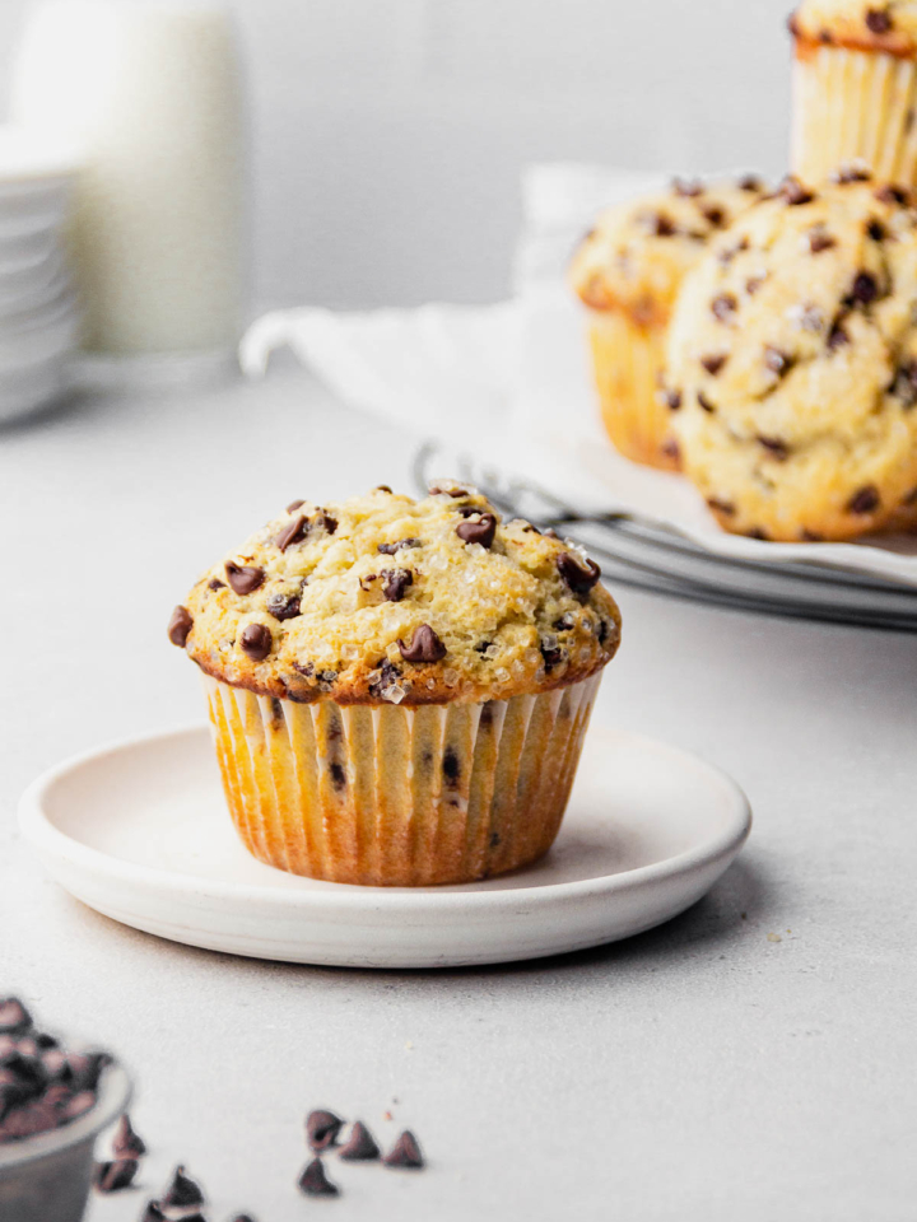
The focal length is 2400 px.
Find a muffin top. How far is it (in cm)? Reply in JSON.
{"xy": [399, 603], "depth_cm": 42.5}
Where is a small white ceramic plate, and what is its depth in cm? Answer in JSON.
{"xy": [259, 910], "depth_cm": 40.6}
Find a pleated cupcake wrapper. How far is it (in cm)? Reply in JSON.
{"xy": [400, 783], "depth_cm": 42.9}
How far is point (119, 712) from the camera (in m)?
0.56
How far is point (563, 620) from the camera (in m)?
0.43
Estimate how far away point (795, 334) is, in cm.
54.3
